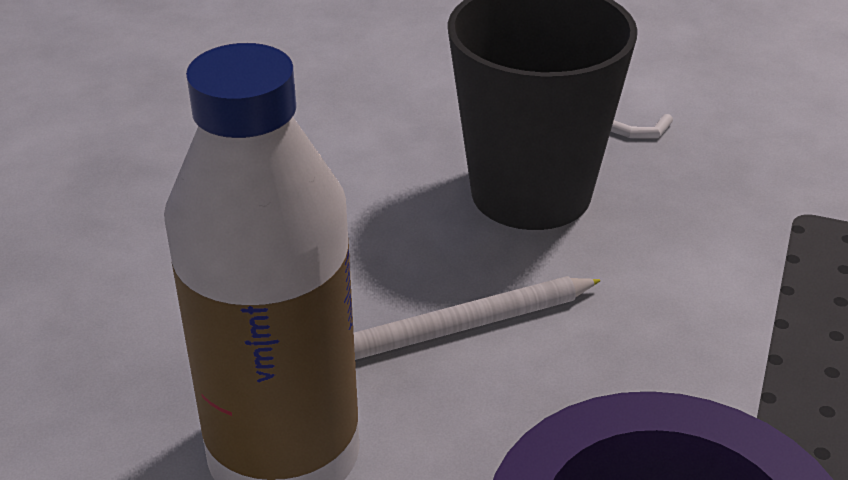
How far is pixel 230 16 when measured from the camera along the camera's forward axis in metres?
0.692

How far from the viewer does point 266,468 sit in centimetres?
40.9

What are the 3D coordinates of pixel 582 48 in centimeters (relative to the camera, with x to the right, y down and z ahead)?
(7.1, -8.5, 54.2)

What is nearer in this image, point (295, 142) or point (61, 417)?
point (295, 142)

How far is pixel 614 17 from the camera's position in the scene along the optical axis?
521 mm

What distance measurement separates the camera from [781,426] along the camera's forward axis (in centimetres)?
45.0

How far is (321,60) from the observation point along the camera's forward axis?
65.4cm

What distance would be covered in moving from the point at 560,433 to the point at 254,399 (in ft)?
0.321

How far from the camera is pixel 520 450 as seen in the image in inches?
14.90

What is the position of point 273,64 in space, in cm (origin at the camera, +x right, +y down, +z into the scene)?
(-4.3, -5.0, 34.5)

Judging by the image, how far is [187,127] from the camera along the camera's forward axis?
1.983ft

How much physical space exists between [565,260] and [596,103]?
0.234 feet

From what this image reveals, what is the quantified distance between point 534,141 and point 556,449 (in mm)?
162

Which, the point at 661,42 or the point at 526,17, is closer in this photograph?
the point at 526,17

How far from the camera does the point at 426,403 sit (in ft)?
1.508

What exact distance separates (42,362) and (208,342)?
13.1 centimetres

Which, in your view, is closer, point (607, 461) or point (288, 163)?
point (288, 163)
